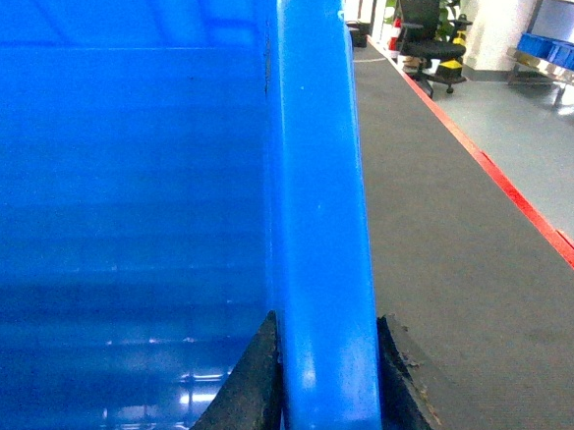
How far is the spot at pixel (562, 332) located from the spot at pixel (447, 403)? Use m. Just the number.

0.450

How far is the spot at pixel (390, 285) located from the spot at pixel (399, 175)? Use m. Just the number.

0.307

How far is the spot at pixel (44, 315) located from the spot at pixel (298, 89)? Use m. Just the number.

0.210

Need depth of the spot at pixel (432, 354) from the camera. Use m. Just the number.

0.388

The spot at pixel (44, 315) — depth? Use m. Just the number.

0.219

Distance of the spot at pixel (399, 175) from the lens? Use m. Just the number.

0.721

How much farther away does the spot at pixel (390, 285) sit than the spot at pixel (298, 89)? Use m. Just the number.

0.386

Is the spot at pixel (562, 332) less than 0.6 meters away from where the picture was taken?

Yes.

